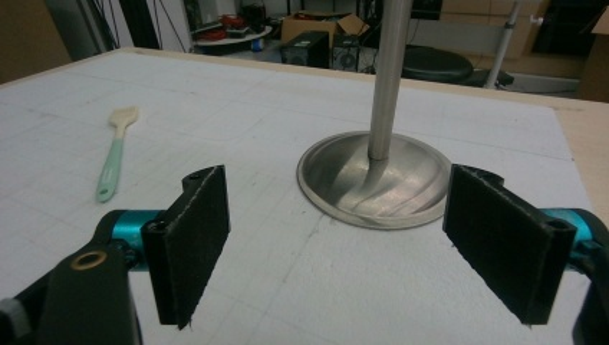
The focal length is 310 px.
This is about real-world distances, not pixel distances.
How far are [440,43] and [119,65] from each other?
6.019 ft

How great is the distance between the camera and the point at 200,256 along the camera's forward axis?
0.08 metres

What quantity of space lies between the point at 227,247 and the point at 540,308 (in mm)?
192

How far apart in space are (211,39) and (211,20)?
0.35 meters

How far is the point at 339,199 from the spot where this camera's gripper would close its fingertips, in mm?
148

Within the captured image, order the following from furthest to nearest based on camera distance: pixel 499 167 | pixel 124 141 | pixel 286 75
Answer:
pixel 286 75 → pixel 124 141 → pixel 499 167

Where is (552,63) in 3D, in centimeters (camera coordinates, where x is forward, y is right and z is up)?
(184.7, 147.9, 64.5)

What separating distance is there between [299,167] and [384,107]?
0.319 ft

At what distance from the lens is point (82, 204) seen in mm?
269

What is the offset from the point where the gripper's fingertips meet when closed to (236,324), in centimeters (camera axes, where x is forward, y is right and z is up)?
(6.8, -4.8, -8.1)

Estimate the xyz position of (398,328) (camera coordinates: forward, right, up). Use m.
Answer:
(0.175, 0.053, -0.088)

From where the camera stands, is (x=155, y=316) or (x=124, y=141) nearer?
(x=155, y=316)

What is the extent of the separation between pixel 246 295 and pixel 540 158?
11.80 inches

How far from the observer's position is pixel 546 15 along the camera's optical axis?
1.74 meters

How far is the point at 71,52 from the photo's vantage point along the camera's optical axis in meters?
2.18

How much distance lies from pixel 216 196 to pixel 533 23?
7.626ft

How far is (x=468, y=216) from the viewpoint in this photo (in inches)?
3.58

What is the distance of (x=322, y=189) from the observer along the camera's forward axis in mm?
269

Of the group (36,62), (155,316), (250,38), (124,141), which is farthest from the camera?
(250,38)

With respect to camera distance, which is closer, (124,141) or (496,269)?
(496,269)

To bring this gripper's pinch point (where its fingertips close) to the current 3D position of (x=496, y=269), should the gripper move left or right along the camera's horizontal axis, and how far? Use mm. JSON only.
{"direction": "right", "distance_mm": 40}

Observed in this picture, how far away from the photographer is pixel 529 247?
68mm

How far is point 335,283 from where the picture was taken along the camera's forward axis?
19.9 cm

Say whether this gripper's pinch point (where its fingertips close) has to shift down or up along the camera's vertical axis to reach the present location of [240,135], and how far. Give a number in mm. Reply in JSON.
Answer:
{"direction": "up", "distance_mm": 48}

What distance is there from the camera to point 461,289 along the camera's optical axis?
0.631ft

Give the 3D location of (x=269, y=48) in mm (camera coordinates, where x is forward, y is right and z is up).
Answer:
(3069, -344, 1221)

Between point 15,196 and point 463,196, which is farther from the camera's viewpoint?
point 15,196
